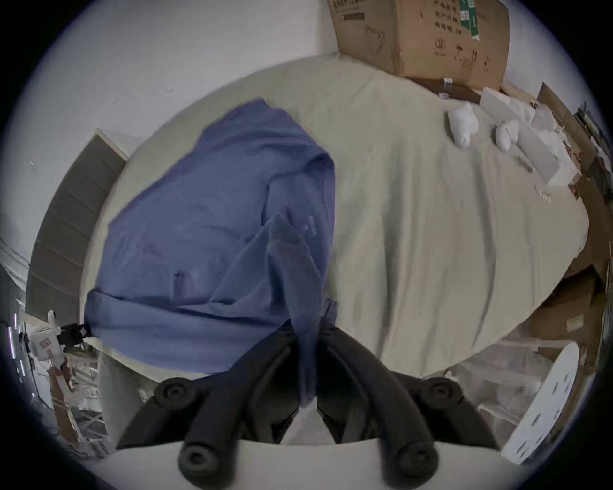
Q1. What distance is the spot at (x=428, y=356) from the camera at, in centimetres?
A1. It's about 11.5 cm away.

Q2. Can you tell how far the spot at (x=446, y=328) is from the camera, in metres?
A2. Approximately 0.120 m.

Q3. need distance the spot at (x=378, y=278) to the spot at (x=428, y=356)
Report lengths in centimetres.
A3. Straight line: 8.7 cm.

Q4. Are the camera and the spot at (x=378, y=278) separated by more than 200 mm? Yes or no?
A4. no

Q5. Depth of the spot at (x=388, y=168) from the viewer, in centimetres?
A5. About 19.5 cm from the camera.

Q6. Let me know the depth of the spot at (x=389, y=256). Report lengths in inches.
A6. It's about 6.2 in away.

